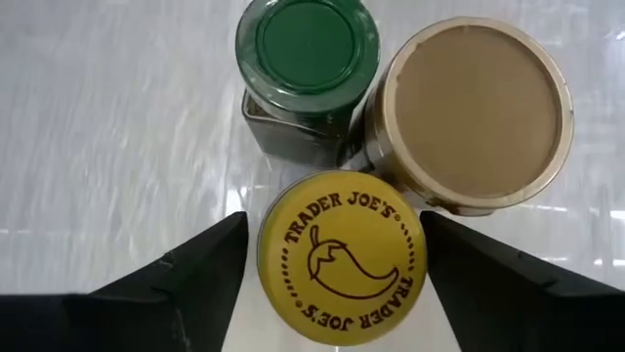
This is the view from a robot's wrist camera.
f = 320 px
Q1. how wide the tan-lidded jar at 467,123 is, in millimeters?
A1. 59 mm

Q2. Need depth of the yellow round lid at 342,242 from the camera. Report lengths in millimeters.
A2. 90 mm

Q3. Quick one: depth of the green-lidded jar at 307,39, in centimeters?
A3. 10.0 cm

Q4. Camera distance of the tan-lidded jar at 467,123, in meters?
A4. 0.095 m

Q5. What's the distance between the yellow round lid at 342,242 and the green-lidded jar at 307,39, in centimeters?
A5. 6.3 cm

